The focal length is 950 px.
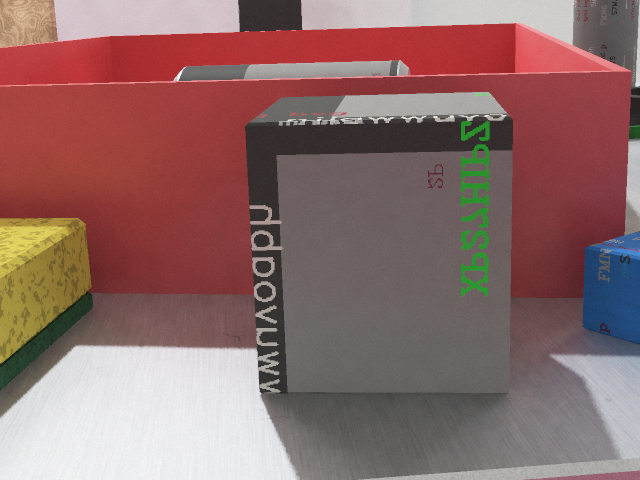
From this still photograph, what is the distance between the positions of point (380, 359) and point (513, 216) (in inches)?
3.73

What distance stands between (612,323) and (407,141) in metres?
0.096

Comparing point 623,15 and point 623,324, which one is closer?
point 623,324

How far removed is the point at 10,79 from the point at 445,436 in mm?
594

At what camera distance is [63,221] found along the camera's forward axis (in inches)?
12.35

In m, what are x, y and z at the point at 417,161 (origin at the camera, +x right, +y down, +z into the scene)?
(0.024, -0.019, 0.230)

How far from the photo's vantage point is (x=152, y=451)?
0.719ft

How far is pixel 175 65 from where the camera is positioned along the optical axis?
925 mm

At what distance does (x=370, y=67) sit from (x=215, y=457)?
0.984 ft

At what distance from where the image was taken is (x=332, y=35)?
0.896m

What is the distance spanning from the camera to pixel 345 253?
9.34 inches

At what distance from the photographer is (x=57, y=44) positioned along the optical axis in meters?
0.809

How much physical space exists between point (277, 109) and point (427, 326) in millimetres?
72

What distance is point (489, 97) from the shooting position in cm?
27.0

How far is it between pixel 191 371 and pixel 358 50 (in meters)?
0.670

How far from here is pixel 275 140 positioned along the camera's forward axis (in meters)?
0.232

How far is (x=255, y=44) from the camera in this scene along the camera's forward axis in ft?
2.982

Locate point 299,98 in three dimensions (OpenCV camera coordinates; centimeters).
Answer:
(-0.6, -4.3, 28.7)

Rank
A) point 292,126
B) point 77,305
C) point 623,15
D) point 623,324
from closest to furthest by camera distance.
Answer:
point 292,126 < point 623,324 < point 77,305 < point 623,15

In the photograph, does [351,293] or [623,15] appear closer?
[351,293]

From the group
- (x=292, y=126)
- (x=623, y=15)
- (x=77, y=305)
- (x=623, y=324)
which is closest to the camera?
(x=292, y=126)

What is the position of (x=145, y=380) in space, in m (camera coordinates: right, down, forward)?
(-0.048, 0.039, 0.261)
